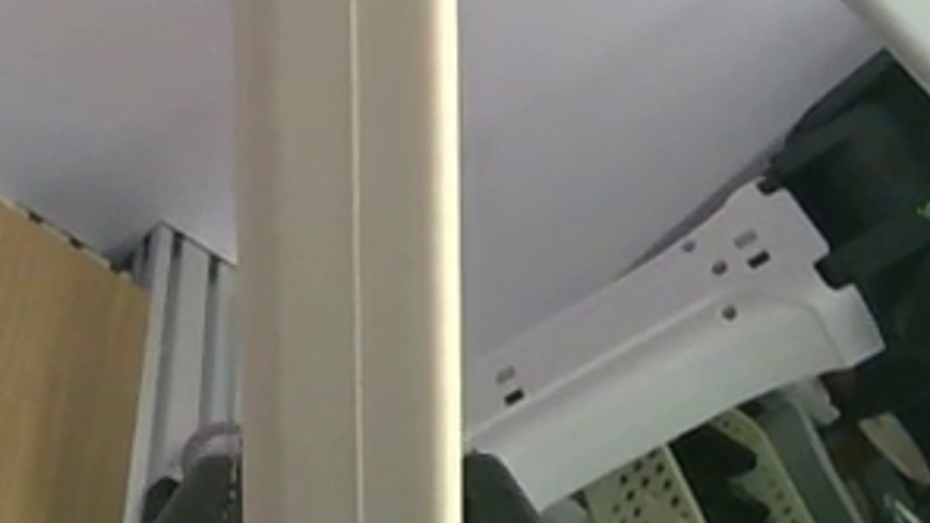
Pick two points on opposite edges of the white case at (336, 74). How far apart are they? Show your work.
Real span ~ 1.1 cm
Endpoints: (240, 76), (454, 73)
Apparent span = sqrt((454 - 240)**2 + (76 - 73)**2) = 214 px
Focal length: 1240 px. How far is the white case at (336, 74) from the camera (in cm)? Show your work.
Distance = focal length * real span / apparent span = 1240 * 1.1 / 214 = 6.4 cm
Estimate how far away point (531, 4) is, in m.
0.740
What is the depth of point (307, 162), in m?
0.066
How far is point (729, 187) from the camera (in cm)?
82.5
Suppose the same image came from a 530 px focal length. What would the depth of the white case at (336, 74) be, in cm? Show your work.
Distance = focal length * real span / apparent span = 530 * 1.1 / 214 = 2.7 cm
